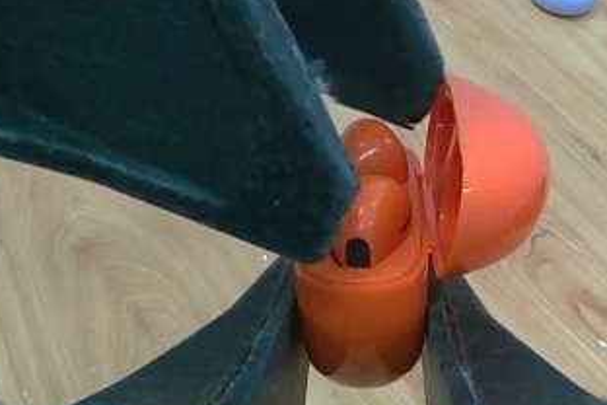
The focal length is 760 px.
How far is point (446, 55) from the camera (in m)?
0.514
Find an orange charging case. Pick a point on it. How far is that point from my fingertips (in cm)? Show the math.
Where the fingertips would meet: pixel (367, 272), depth ~ 14.9 cm
Orange charging case: pixel (477, 191), depth ~ 10.7 cm
Ahead = object depth - fingertip depth = 10.7 - 14.9 = -4.2 cm
Right of the fingertips ~ 1.7 cm
Down from the fingertips ~ -1.7 cm
Distance = sqrt(ahead**2 + right**2 + down**2) = sqrt((-4.2)**2 + 1.7**2 + (-1.7)**2) = 4.8 cm
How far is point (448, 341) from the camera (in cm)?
10.0
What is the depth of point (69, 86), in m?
0.082
